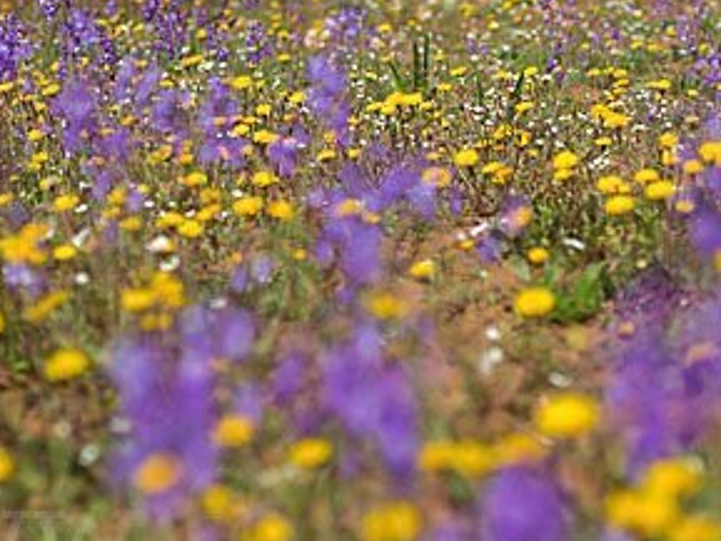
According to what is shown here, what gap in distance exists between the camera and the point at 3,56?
8.27 metres

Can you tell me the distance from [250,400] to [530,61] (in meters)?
6.34

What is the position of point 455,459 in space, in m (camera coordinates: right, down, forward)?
(0.28, 0.56, 3.10)

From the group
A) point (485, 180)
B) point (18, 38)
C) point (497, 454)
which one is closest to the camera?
point (497, 454)

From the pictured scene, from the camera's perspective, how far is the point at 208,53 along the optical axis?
923cm

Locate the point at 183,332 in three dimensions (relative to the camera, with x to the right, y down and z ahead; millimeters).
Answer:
(-718, 259, 4466)

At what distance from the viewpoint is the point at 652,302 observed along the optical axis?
15.4ft

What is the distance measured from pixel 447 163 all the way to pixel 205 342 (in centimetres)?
285

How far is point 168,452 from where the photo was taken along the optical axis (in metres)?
3.21

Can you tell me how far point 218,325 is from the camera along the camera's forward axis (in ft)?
14.9

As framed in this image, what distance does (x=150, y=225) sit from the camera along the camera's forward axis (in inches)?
226

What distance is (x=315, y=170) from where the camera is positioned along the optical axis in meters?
6.50

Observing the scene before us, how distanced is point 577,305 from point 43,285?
7.84ft

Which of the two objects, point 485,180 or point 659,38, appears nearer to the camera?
point 485,180

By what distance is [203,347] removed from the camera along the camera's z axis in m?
3.77

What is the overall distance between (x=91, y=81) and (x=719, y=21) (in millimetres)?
6272

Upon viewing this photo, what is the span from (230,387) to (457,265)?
1.53 m

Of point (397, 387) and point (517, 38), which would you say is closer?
point (397, 387)

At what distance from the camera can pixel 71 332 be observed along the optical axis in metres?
4.72

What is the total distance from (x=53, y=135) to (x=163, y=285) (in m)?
3.06

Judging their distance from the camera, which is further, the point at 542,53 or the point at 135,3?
the point at 135,3

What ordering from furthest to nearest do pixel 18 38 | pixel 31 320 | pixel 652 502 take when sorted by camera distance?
1. pixel 18 38
2. pixel 31 320
3. pixel 652 502

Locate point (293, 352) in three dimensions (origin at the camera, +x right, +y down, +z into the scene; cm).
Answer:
(-26, 32, 419)
